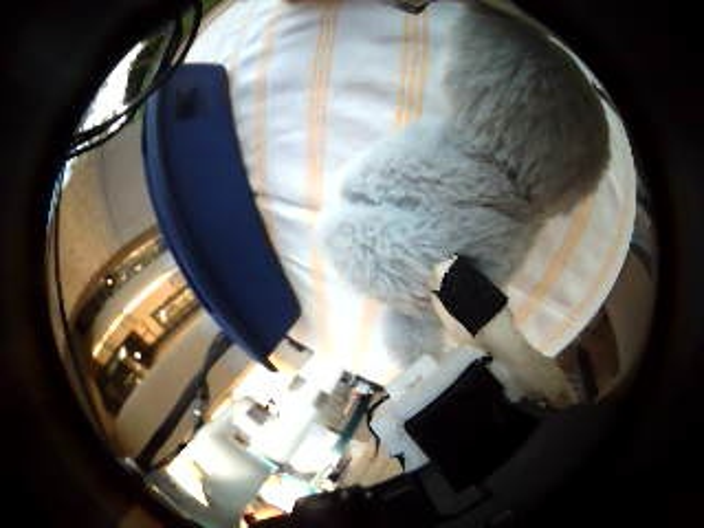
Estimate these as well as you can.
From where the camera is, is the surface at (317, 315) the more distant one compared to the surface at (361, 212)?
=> Yes
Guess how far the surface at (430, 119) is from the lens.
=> About 2.6 inches
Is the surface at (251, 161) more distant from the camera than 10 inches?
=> No
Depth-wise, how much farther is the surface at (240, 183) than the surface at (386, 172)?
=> About 1.9 inches
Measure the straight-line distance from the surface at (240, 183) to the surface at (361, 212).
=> About 5.1 inches
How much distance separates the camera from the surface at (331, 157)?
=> About 4.1 inches
